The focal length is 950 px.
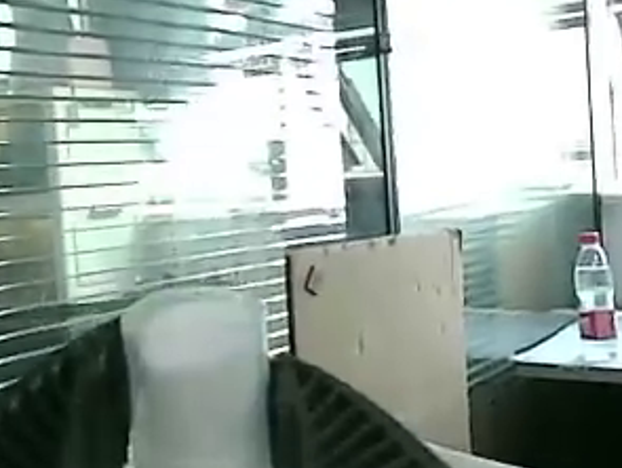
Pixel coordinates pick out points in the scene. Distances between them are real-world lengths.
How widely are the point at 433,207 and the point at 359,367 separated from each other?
0.380 m

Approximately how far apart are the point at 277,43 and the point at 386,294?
13.07 inches

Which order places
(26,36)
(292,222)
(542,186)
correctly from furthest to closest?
(542,186) → (292,222) → (26,36)

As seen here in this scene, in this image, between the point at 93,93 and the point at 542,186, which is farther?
the point at 542,186

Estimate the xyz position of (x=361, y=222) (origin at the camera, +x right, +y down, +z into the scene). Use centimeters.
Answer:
(6.6, -1.5, 125.0)

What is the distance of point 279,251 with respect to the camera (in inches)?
43.41

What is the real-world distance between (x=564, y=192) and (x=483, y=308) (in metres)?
0.417

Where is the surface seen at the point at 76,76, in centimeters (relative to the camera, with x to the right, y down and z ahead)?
(-21.5, -14.5, 85.9)

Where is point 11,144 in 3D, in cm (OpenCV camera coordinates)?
(-25.8, -7.7, 80.1)

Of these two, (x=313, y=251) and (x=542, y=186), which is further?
(x=542, y=186)

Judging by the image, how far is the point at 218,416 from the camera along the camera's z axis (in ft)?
0.415

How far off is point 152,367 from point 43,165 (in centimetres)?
74.1

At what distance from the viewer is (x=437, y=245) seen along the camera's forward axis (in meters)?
1.283

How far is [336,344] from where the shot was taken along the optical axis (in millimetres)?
1096

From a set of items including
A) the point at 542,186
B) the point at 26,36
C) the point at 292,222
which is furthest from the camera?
the point at 542,186

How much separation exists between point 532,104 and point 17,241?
3.731ft

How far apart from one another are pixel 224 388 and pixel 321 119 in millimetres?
1062

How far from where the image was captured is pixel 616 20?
1939 mm

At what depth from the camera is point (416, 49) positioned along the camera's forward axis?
1.390 m

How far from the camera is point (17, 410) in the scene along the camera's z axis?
0.107 metres

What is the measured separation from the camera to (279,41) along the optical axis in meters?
1.112

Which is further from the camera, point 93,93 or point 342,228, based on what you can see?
point 342,228

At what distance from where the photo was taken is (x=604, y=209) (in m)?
1.975
